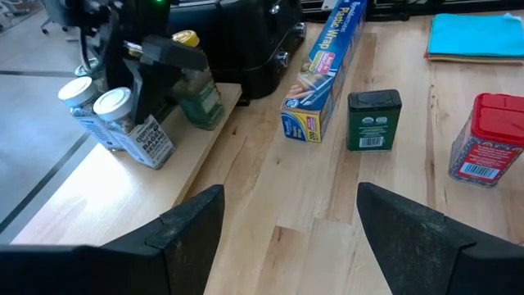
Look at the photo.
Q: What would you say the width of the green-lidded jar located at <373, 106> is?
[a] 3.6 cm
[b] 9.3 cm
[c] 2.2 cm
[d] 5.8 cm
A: [d] 5.8 cm
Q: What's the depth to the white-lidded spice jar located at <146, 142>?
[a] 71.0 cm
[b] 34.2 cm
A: [b] 34.2 cm
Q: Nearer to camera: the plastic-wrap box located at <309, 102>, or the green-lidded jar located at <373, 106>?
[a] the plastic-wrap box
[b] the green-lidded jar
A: [b] the green-lidded jar
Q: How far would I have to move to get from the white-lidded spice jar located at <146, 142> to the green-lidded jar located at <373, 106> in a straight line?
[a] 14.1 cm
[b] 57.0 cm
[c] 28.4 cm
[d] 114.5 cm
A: [c] 28.4 cm
